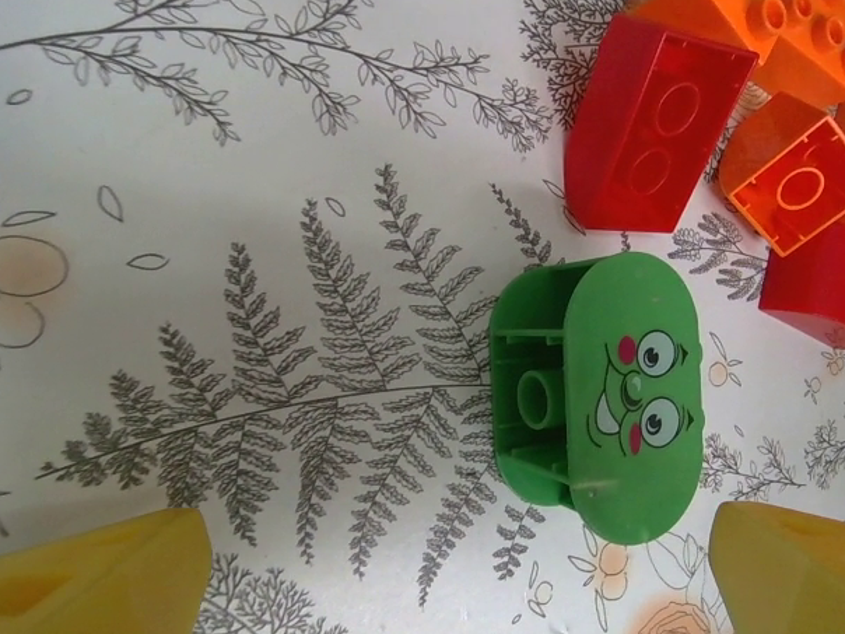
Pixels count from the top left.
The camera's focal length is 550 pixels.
Q1. If the gripper is at the image centre, which way, right or left, must it move in the image to reach the red brick near x=649, y=122?
A1. right

Q2. If I rotate the picture 270 degrees clockwise, is the gripper above or below the red brick near x=649, y=122?
A2. below

